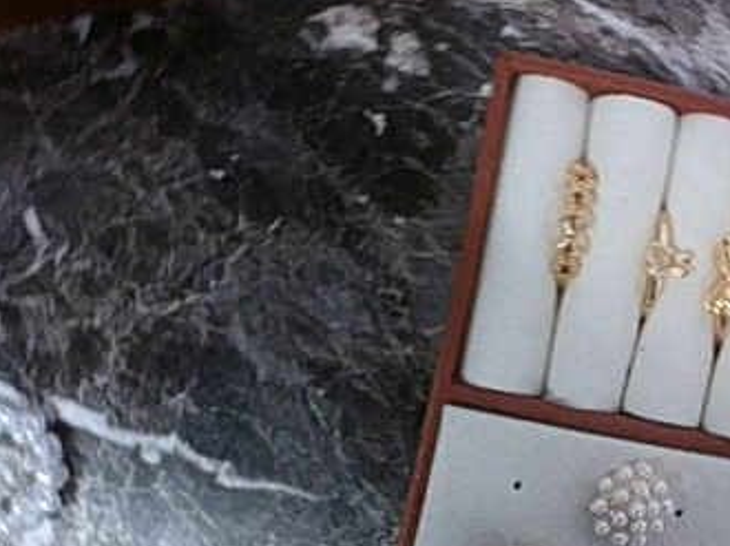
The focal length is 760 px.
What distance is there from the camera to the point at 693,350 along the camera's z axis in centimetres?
12.3

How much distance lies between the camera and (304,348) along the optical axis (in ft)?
0.501

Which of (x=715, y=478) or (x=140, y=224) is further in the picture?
(x=140, y=224)

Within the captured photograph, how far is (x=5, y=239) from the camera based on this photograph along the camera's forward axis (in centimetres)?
16.4

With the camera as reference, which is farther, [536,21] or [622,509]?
[536,21]

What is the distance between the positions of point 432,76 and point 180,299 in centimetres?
7.1

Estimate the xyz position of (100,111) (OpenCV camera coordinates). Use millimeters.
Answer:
(-60, -37, 163)

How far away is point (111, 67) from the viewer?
0.164 metres

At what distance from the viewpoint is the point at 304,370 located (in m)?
0.152

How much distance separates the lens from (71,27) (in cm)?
16.7

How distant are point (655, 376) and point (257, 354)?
0.257 feet

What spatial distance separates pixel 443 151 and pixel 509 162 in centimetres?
2.6

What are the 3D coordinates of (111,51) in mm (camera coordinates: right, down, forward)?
(-59, -51, 164)

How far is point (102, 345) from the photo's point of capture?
0.158 meters

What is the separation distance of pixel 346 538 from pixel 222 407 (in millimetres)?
37

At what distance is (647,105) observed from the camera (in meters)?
0.126

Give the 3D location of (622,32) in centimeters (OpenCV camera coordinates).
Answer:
(5.5, -5.2, 15.1)

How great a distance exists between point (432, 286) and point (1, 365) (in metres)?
0.100

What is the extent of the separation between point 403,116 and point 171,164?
5.1cm

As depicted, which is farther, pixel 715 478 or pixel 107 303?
pixel 107 303

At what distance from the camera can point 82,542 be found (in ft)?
0.509
